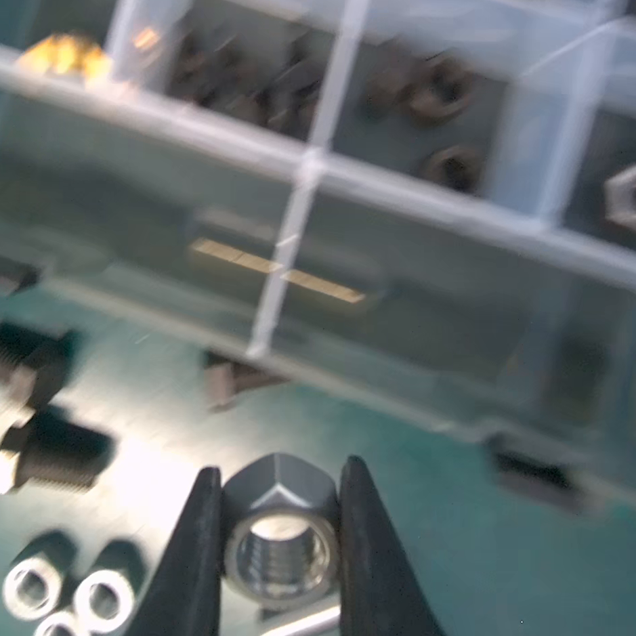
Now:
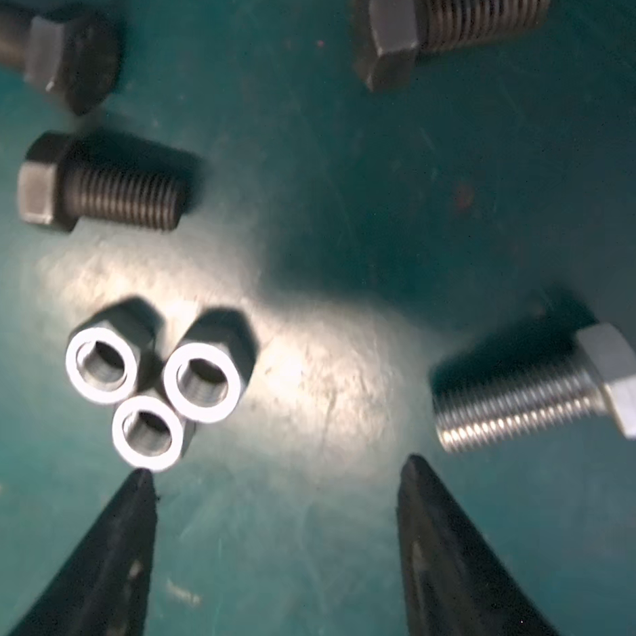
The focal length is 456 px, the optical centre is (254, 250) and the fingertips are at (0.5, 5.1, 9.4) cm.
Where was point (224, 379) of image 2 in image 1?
[118, 598]
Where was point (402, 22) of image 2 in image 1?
[224, 390]
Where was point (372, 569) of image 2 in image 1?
out of view
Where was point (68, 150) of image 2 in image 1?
[28, 436]
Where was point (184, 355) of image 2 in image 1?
[92, 580]
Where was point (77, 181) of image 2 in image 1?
[32, 459]
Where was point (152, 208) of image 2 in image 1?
[80, 476]
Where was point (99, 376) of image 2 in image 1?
[28, 598]
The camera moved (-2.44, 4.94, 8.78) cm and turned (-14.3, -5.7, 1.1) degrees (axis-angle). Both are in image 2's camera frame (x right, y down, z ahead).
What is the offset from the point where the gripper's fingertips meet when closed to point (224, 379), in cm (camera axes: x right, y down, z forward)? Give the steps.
Same point in image 1: (118, 598)
Lens distortion: small, but non-square pixels can throw off triangulation
Estimated depth ≈ 13.7 cm
Right of the camera ≈ -0.9 cm
Down from the camera ≈ 3.6 cm
Offset = (right, down, depth) − fingertips = (-0.9, 3.6, 13.7) − (0.5, 5.1, 9.4) = (-1.4, -1.5, 4.3) cm
Between the fingers? no
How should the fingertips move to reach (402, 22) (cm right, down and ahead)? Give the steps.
Same point in image 1: (224, 390)
Lens distortion: small, but non-square pixels can throw off triangulation
Estimated depth ≈ 9.5 cm
Right of the camera ≈ 3.1 cm
Down from the camera ≈ -4.4 cm
Offset = (right, down, depth) − fingertips = (3.1, -4.4, 9.5) − (0.5, 5.1, 9.4) = (2.6, -9.5, 0.1) cm
Between the fingers? no
